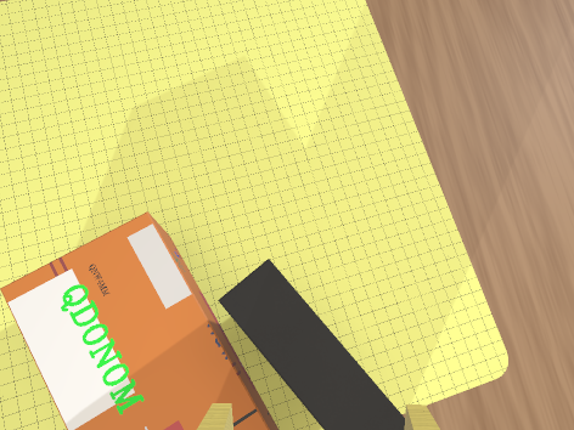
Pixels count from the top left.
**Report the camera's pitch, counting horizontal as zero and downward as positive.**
around 74°

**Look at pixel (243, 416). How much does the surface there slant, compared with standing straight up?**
around 90°

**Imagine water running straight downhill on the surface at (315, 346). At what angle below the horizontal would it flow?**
around 0°

